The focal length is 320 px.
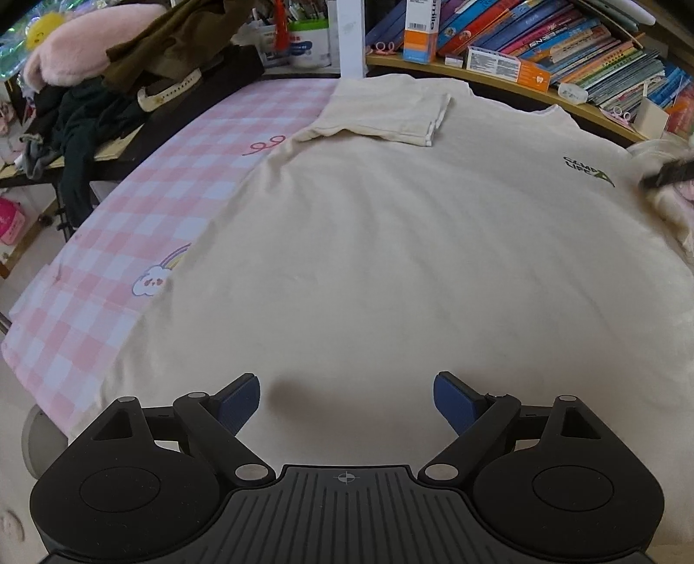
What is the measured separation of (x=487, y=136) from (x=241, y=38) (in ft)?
1.773

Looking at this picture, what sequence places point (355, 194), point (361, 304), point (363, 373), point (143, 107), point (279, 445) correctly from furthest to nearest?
point (143, 107) → point (355, 194) → point (361, 304) → point (363, 373) → point (279, 445)

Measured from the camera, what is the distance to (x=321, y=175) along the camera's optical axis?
0.278m

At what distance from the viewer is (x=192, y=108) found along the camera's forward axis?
0.384 metres

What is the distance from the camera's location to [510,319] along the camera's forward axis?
18.8 centimetres

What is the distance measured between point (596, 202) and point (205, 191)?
15.97 inches

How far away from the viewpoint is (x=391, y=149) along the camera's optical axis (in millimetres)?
306

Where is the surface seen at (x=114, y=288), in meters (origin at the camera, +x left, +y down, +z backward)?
(0.189, -0.009, -0.213)

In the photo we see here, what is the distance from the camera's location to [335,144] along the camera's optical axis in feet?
1.022

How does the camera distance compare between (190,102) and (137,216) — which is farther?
(190,102)

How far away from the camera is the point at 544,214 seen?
248 millimetres

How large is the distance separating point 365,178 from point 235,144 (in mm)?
173

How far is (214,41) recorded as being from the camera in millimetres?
338

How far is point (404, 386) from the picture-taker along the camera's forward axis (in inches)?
6.56

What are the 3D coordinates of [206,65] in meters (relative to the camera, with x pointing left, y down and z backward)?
(0.233, -0.384, -0.393)

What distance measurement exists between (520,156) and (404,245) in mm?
219

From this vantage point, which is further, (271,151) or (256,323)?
(271,151)

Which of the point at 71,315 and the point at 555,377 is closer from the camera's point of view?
the point at 555,377

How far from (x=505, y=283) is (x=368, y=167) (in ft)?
0.536

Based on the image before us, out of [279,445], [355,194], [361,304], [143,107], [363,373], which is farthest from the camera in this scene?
[143,107]

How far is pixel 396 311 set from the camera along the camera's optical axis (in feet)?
0.634

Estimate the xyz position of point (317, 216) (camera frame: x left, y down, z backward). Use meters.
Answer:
(0.023, -0.064, -0.244)

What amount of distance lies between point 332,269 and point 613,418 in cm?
21.4
